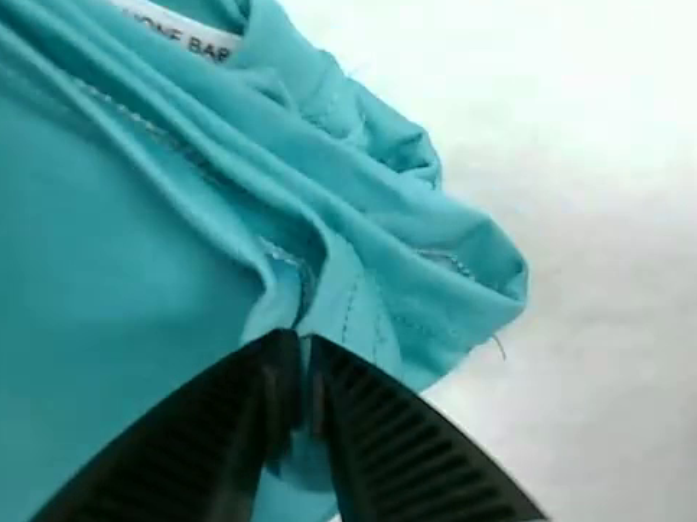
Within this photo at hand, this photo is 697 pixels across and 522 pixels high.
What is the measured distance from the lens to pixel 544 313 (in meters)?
0.170

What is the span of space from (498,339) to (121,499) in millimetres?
112

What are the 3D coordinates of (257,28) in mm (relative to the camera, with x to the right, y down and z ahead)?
(-18, -47, 131)

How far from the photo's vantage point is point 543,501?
7.52 inches

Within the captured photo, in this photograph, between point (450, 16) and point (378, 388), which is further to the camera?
point (450, 16)

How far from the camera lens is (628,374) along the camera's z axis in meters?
0.176

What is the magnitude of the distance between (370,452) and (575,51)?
0.102 meters

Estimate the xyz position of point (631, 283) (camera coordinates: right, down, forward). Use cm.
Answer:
(7.1, 0.6, 16.7)

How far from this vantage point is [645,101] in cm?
15.1

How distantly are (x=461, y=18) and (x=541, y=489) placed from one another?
0.430 feet

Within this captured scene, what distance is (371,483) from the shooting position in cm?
9.1

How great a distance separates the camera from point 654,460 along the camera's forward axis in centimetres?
18.6

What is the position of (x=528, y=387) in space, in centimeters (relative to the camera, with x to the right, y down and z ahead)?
(4.9, 3.4, 17.8)

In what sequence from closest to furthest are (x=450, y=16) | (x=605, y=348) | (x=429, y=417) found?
(x=429, y=417) → (x=450, y=16) → (x=605, y=348)

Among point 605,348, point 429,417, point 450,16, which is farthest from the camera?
point 605,348

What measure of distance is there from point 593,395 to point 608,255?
4.0 cm

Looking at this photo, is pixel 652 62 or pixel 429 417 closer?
pixel 429 417

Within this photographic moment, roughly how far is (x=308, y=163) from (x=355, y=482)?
2.71 inches

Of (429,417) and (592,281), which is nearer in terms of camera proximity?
(429,417)

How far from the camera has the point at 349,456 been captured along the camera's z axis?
9.6 centimetres

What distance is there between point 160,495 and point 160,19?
9.4cm

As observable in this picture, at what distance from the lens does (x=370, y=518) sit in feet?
0.278

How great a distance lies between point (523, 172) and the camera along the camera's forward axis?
15.7 centimetres
